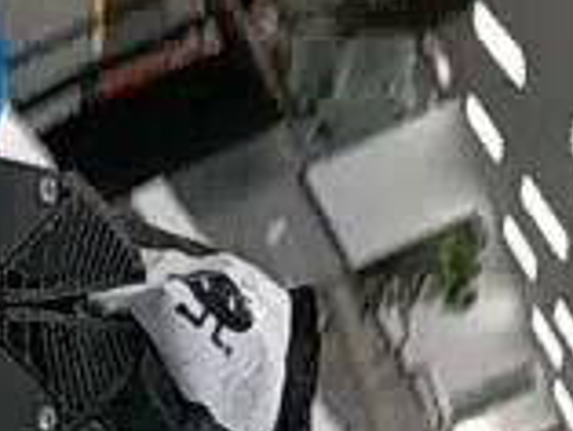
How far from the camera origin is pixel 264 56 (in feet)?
6.792

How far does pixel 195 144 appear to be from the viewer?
2140mm

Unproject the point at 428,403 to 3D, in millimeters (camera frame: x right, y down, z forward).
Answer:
(1522, 2008, 8221)

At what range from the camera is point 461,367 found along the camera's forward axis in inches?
324.68

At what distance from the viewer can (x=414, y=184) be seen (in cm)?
871.9

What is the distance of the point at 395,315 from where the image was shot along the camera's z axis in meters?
8.499

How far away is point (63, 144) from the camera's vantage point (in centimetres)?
230.4

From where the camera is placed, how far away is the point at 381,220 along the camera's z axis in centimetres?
870.2

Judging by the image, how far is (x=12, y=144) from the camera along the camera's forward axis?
914 millimetres

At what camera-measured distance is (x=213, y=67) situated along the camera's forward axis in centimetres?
220.0
